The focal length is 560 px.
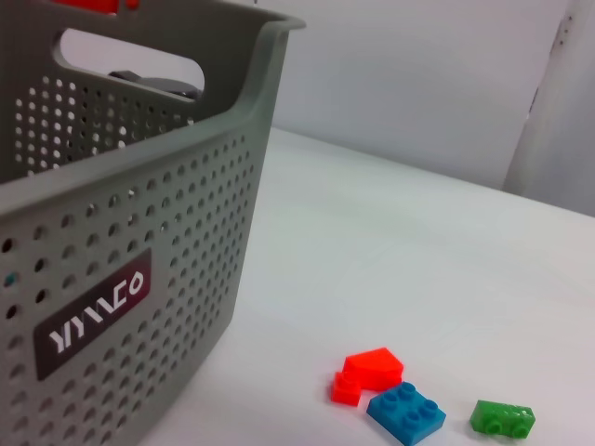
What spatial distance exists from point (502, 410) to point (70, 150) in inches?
12.89

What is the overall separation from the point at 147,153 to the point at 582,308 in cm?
43.2

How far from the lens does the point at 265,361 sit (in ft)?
1.141

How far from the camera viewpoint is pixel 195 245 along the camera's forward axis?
0.256 metres

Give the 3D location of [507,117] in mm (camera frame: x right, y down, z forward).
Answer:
(292, -148, 774)

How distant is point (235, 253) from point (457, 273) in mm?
264

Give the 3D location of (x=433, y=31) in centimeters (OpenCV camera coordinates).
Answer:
(18.9, -26.0, 75.8)

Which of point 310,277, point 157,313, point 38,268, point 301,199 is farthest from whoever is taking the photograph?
point 301,199

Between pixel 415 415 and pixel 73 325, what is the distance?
200mm

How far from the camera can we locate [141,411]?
249 mm

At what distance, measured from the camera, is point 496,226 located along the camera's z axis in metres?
0.633

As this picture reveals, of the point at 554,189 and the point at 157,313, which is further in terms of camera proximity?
the point at 554,189

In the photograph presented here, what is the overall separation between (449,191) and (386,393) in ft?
1.453

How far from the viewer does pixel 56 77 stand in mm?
390

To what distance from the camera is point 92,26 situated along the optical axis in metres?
0.369

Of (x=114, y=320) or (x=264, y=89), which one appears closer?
(x=114, y=320)

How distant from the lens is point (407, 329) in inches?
16.13

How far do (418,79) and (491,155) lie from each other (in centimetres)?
14.7

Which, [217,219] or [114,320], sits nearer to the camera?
[114,320]

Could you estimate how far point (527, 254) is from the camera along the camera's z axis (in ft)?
1.885

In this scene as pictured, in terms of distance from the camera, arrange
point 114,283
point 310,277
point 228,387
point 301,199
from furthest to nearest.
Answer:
point 301,199 > point 310,277 > point 228,387 > point 114,283

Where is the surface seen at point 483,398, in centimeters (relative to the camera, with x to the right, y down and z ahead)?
(11.9, 10.6, 35.4)

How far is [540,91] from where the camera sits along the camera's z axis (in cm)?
75.4
